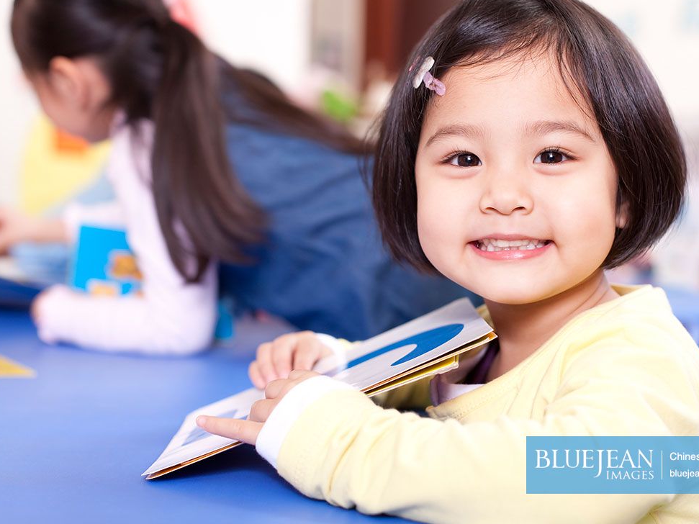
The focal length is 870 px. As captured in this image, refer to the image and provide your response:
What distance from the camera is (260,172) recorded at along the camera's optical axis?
1204 mm

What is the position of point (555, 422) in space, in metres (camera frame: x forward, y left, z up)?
(0.49, -0.12, -0.09)

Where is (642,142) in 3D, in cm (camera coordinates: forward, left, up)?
(63, -22, 9)

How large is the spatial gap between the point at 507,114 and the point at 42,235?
1076 millimetres

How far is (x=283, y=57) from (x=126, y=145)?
4.30 feet

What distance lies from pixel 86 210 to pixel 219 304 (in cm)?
38

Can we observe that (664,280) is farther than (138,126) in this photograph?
Yes

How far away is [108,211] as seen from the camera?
52.4 inches

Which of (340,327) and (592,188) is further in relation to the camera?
(340,327)

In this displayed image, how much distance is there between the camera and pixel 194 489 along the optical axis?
0.56 meters

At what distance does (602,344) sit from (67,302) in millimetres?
771

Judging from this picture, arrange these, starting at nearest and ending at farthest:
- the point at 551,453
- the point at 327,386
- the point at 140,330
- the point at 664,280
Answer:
the point at 551,453
the point at 327,386
the point at 140,330
the point at 664,280

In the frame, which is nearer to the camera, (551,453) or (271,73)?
(551,453)

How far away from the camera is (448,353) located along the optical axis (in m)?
0.56

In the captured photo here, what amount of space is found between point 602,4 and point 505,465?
2.14 metres

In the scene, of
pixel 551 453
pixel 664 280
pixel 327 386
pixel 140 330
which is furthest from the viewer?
pixel 664 280

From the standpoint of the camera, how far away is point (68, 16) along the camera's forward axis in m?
1.16

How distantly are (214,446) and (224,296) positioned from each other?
0.66 meters

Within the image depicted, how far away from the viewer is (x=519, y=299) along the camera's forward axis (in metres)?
0.64

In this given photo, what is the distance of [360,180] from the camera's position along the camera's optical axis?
120 centimetres

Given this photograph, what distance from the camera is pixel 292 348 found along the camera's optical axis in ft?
2.53

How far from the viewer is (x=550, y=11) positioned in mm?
645

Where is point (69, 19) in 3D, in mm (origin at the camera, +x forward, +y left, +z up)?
(1160, 369, 320)
